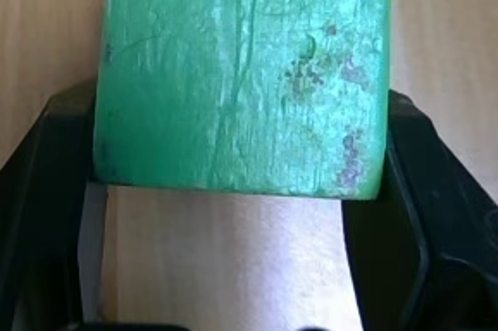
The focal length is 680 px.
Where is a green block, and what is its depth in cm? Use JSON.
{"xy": [243, 74], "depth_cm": 9.0}
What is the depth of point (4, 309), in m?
0.07
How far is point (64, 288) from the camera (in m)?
0.08
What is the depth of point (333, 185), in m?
0.09
